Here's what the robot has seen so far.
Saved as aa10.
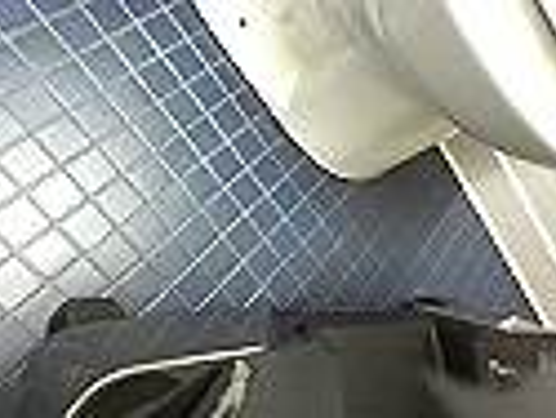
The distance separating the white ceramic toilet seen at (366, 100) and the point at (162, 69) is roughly thirty-one centimetres.
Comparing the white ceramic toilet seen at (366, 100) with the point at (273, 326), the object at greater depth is the white ceramic toilet seen at (366, 100).
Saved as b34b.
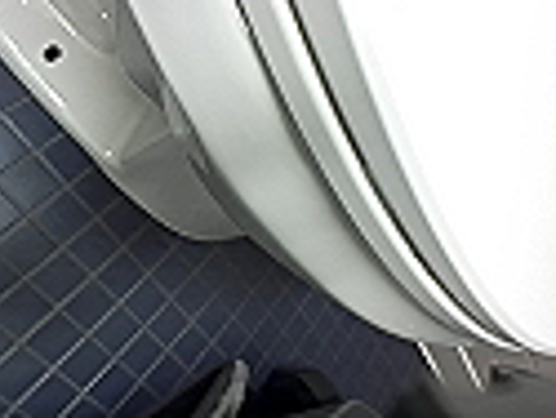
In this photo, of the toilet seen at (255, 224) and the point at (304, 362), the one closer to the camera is the toilet seen at (255, 224).
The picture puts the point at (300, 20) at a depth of fourteen centimetres.
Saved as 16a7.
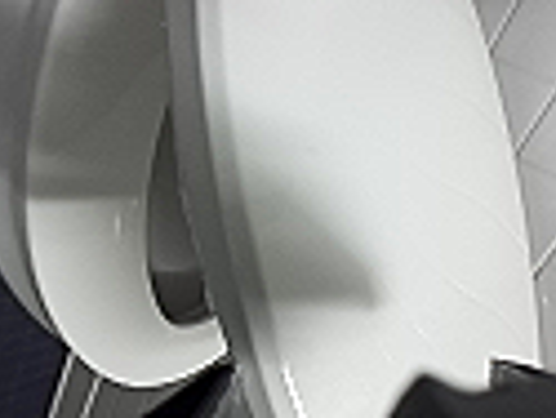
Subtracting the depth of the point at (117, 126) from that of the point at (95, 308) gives five centimetres.
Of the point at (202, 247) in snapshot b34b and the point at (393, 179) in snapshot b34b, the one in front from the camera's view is the point at (393, 179) in snapshot b34b.
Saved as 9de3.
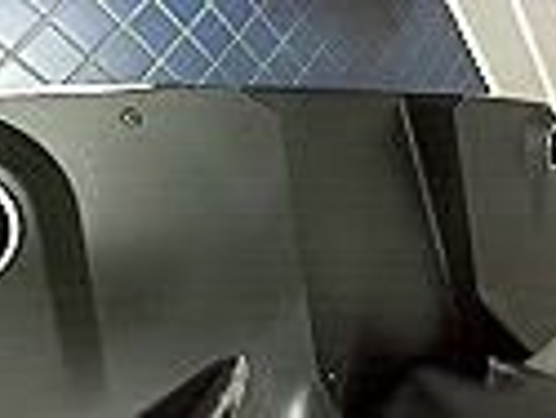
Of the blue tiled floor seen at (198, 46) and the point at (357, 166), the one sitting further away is the blue tiled floor seen at (198, 46).
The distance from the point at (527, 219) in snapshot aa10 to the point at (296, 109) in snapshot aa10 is sixty centimetres.
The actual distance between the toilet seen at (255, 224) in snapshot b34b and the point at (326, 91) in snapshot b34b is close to nine centimetres.
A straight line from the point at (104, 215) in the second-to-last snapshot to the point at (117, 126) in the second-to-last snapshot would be six centimetres long.
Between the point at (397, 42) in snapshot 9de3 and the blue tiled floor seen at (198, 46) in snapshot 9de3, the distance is thirty-eight centimetres.
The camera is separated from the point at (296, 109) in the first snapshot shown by sixty-five centimetres.
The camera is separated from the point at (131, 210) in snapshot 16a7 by twenty-six centimetres.
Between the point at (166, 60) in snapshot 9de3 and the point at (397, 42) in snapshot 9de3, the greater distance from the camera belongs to the point at (397, 42) in snapshot 9de3.
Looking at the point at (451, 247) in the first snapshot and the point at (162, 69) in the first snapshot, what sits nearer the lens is the point at (162, 69) in the first snapshot.
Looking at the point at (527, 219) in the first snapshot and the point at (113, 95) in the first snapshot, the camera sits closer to the point at (113, 95) in the first snapshot.
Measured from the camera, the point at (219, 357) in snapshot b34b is sixty-three centimetres away.
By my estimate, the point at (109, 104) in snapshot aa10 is fifty-seven centimetres from the camera.
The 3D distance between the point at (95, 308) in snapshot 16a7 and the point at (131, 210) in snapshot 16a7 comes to eight centimetres.
